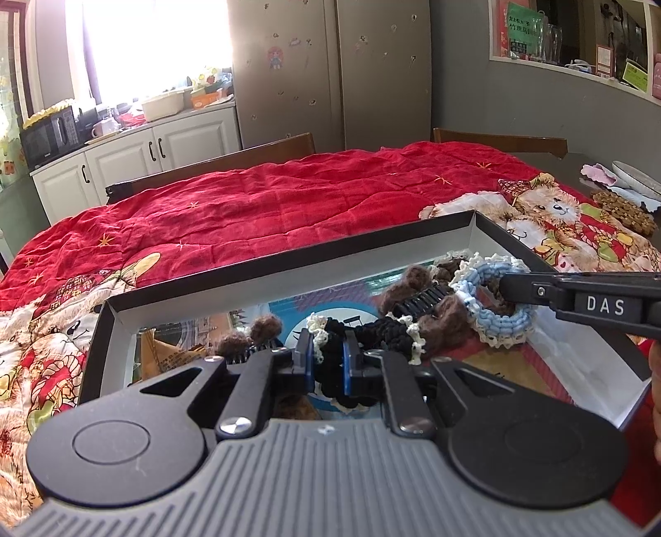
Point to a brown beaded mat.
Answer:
(624, 211)

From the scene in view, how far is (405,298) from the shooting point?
18.2 centimetres

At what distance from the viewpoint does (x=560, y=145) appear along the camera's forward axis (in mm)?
663

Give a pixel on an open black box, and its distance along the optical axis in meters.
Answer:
(289, 260), 0.221 meters

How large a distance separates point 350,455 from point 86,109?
2.08 metres

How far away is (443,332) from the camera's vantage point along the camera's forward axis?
0.17 m

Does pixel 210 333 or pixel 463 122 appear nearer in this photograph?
pixel 210 333

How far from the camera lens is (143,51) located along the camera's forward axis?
136.8cm

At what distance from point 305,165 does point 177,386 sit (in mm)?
419

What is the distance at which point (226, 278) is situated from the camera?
0.692 feet

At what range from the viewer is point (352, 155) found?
49.7 cm

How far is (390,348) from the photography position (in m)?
0.14

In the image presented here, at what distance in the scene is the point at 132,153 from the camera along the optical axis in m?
1.34

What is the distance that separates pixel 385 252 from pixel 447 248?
61 millimetres

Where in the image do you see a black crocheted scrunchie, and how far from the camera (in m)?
(372, 333), 0.146 m

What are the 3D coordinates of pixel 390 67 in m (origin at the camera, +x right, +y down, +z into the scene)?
(0.284, -0.871, 1.157)

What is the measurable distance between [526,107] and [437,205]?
3.079ft

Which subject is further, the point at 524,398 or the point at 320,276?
the point at 320,276

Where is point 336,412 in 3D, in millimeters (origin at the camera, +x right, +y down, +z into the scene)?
(5, 80, 151)

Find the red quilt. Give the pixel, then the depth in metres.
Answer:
(289,198), 0.370 metres

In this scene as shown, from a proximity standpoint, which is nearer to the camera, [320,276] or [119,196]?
[320,276]

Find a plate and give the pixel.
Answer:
(636, 176)
